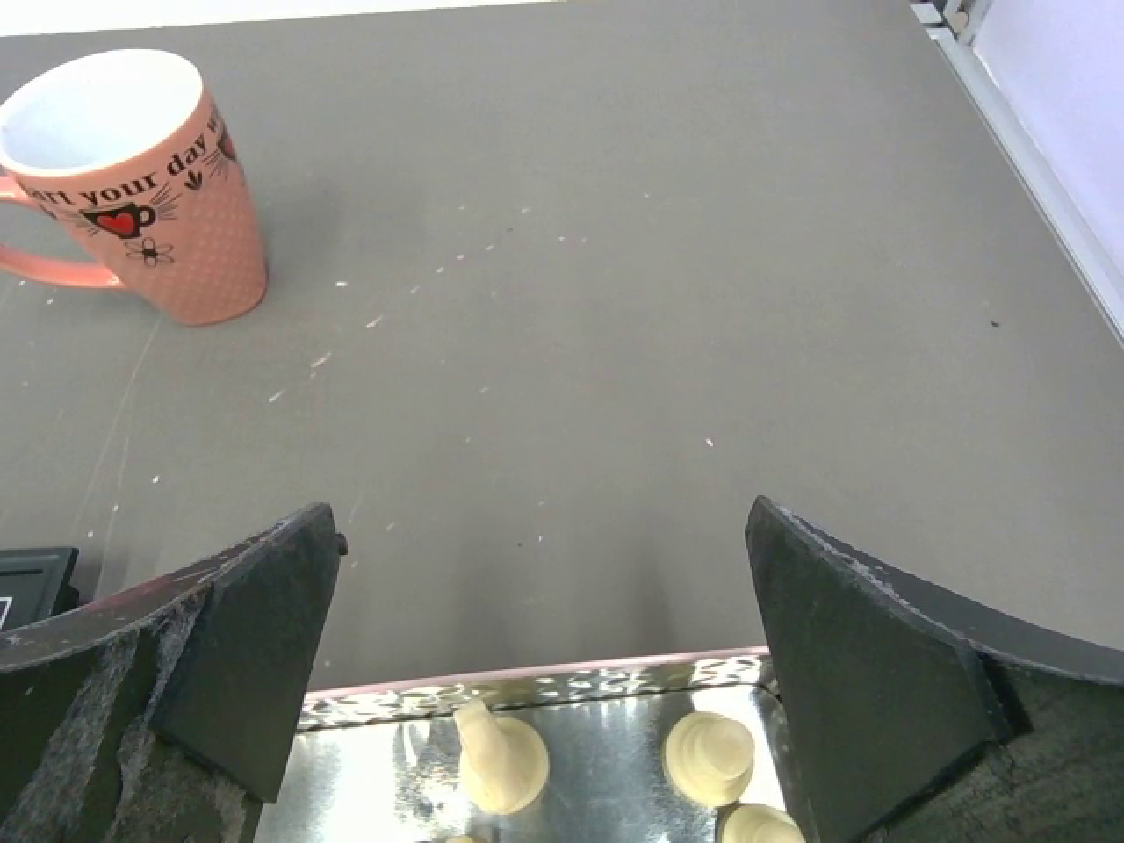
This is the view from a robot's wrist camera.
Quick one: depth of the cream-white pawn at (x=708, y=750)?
approx. 174 mm
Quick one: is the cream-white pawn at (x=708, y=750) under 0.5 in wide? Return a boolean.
false
